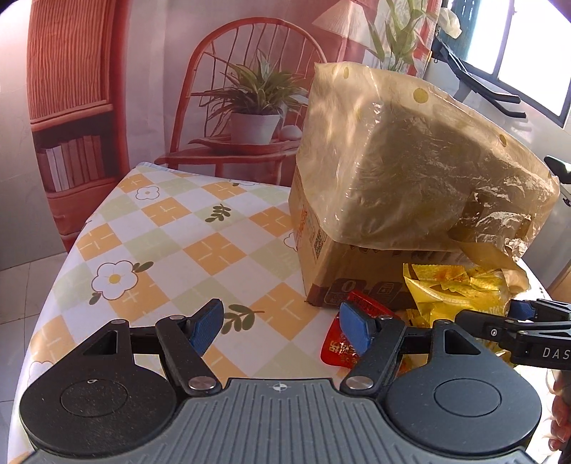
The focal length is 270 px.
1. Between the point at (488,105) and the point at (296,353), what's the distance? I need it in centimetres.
My estimate is 156.2 centimetres.
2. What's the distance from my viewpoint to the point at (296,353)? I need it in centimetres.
23.2 centimetres or so.
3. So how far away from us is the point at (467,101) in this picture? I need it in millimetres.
I'd estimate 1058 millimetres.
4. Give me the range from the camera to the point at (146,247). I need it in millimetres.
Around 293 millimetres.
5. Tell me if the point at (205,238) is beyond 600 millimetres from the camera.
No.
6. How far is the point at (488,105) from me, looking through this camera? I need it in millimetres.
The point at (488,105) sits about 956 millimetres away.
